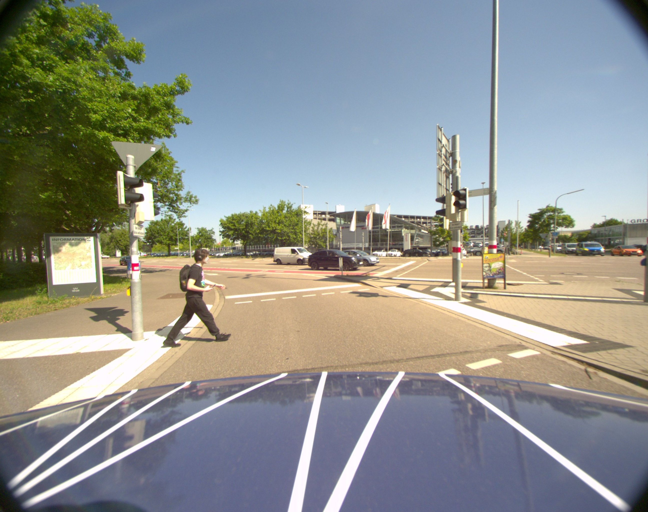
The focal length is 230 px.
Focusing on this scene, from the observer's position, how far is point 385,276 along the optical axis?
13974 millimetres

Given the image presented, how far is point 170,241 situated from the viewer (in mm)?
74933

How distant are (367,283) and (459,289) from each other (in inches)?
151

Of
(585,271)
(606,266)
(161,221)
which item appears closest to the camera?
(585,271)

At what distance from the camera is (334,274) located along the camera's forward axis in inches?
637

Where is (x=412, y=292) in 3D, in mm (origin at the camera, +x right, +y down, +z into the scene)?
(3382, 1297, 8814)

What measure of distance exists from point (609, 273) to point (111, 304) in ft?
74.9

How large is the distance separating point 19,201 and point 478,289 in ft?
54.2

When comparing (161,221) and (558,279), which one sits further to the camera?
(161,221)

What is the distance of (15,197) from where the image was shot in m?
7.60

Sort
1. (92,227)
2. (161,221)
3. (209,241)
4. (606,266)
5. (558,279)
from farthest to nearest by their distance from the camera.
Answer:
1. (161,221)
2. (209,241)
3. (92,227)
4. (606,266)
5. (558,279)

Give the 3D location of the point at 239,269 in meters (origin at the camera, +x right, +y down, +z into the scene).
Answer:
(-8.49, 1.12, 22.44)

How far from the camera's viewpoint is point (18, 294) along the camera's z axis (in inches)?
406

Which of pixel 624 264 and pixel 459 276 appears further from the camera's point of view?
pixel 624 264

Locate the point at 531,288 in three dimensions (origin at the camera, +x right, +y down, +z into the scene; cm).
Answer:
(795, 113, 875)

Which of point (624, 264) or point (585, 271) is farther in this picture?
point (624, 264)

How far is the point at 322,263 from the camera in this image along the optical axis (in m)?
17.6

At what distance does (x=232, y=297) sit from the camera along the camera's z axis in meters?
9.32

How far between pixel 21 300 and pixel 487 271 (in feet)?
57.3

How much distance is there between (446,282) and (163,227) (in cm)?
8673

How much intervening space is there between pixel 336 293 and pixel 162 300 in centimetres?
668

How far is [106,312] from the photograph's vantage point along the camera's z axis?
6809 millimetres

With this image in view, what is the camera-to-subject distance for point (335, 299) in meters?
7.96
